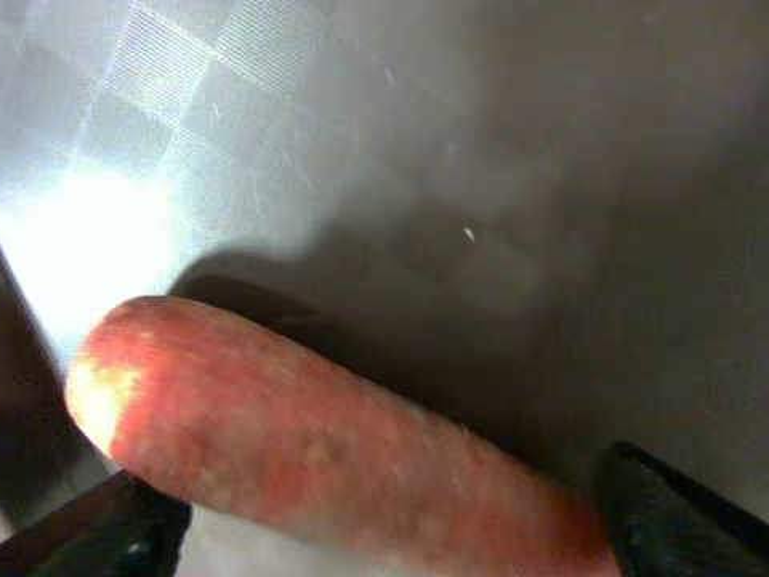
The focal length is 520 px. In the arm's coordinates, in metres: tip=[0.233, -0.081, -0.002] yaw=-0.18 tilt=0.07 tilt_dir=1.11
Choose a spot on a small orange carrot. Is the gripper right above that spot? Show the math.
Small orange carrot: pixel (305, 441)
Where the gripper would land: (383, 473)
Error right in the picture ~ -0.011 m
Error up in the picture ~ 0.019 m
Picture right, in the arm's axes = (cos(yaw), sin(yaw)) = (cos(-0.18), sin(-0.18)) = (0.984, -0.179)
Picture up, in the arm's axes = (-sin(yaw), cos(yaw)) = (0.179, 0.984)
Move = error right * picture right + error up * picture up = -0.011 * (0.984, -0.179) + 0.019 * (0.179, 0.984) = (-0.007, 0.021) m
Goal = tip + move = (0.233, -0.081) + (-0.007, 0.021) = (0.226, -0.060) m
Distance to move = sqrt((-0.007)**2 + 0.021**2) = 0.022 m
Lined up (within 0.02 m)? 0.022 >= 0.02, so no
